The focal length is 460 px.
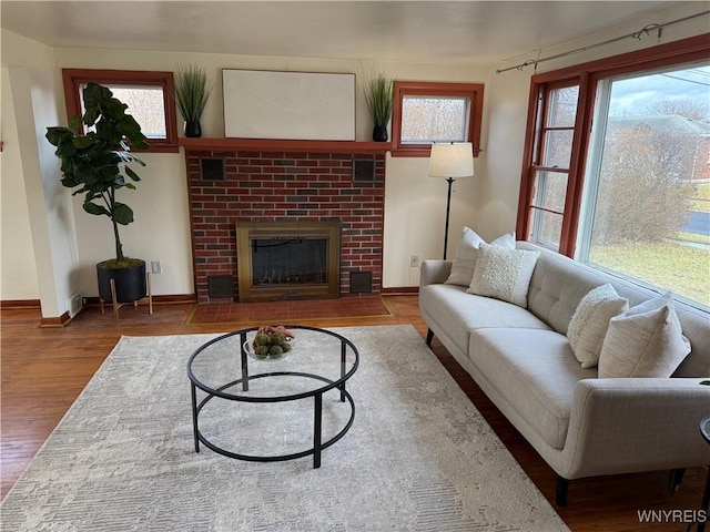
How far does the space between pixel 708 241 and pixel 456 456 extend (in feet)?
5.86

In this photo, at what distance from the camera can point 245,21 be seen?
294cm

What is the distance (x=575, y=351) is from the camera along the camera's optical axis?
7.82ft

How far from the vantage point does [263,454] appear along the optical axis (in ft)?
7.47

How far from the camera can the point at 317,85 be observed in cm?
420

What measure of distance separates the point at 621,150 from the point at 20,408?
13.3 ft

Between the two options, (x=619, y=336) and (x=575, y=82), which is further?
(x=575, y=82)

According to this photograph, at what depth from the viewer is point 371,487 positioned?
2.06 meters

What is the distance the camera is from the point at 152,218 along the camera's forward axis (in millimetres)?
4336

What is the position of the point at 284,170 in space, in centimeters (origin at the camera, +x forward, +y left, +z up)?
(441, 67, 91)

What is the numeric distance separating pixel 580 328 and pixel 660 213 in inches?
39.7

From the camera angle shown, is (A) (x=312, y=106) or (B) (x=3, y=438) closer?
(B) (x=3, y=438)

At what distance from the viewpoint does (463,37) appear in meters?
3.30

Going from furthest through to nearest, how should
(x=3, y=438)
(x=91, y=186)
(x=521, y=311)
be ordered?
(x=91, y=186)
(x=521, y=311)
(x=3, y=438)

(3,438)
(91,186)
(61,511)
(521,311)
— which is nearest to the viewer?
(61,511)

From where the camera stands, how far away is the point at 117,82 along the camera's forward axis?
4.09 m

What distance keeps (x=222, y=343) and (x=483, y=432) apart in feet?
5.19

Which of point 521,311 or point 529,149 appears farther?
point 529,149

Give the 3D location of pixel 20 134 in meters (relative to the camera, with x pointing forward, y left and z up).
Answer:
(3.55, 2.56, 1.01)

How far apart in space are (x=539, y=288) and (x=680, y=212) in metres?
0.91

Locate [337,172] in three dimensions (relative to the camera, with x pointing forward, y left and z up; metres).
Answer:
(4.50, 0.17, 0.91)

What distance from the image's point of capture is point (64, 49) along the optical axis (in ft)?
12.8

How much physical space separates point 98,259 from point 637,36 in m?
4.57
